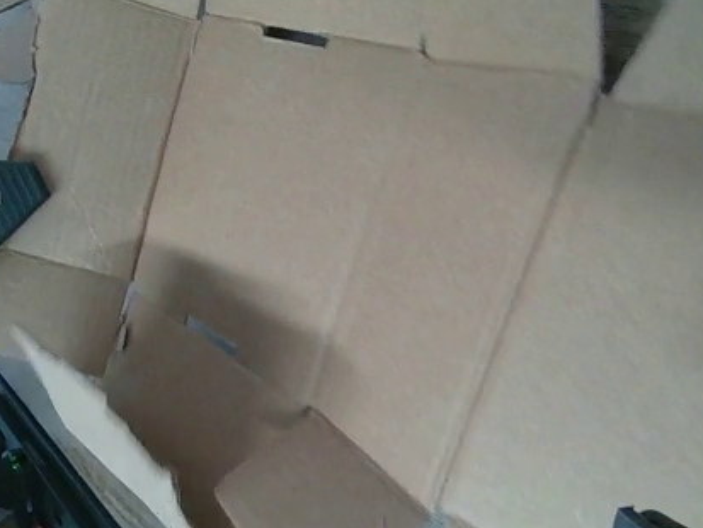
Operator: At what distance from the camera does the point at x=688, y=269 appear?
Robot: 14.2 cm
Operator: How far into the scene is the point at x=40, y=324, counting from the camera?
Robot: 26.1 cm
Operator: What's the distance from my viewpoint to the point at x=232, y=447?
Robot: 23.1 cm
